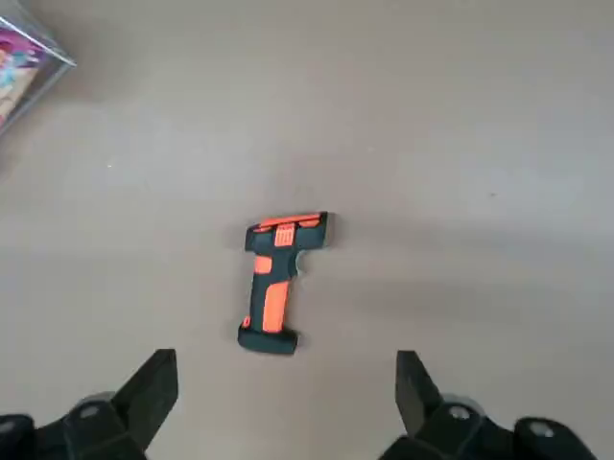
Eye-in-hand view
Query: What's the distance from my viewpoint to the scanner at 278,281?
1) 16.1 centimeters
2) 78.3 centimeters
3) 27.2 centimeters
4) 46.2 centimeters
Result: 4)
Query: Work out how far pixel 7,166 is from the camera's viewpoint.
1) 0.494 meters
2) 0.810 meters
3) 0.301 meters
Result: 1)
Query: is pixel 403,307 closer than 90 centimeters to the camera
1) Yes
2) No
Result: 1)
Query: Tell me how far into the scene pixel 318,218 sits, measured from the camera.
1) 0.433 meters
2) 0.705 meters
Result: 1)
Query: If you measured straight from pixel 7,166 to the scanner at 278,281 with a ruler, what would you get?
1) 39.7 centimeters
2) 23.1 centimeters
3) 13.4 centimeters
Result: 1)
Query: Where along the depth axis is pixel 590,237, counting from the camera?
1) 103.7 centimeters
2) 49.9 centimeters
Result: 2)
